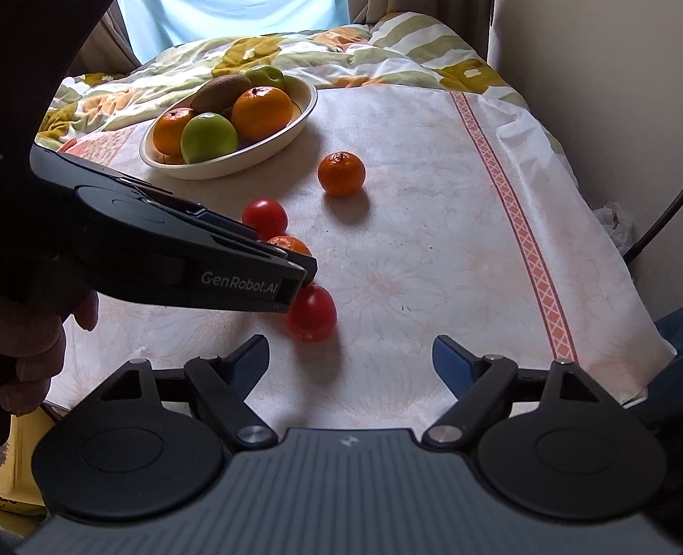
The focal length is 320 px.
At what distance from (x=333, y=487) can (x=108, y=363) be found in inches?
8.58

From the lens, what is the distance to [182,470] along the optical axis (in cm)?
4.4

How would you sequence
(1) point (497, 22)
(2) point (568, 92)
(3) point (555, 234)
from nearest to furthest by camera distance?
(3) point (555, 234)
(2) point (568, 92)
(1) point (497, 22)

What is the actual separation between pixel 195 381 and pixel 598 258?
0.703ft

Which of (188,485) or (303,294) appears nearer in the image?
(188,485)

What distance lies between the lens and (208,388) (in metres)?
0.075

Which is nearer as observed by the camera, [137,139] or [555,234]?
[555,234]

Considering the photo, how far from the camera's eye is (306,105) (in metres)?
0.301

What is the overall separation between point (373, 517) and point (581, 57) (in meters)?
1.012

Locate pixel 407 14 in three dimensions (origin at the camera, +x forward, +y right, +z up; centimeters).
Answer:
(83.8, 22.9, 91.9)

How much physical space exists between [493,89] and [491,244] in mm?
634

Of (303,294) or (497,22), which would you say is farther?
(497,22)

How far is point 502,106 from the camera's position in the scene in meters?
0.302

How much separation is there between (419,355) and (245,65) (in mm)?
1007

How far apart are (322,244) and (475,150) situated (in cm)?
18.3

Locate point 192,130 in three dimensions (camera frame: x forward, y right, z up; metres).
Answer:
(0.239, -0.130, 0.126)

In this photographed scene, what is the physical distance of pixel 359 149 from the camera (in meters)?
0.287

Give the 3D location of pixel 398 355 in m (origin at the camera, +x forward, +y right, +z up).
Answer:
(0.181, 0.032, -0.045)

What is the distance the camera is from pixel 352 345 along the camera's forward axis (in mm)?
186

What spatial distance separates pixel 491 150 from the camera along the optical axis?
28.0 cm

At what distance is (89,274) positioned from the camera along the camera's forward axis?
0.208 feet

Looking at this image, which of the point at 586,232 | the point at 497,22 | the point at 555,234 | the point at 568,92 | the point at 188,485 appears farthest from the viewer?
the point at 497,22

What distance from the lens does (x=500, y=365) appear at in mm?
86
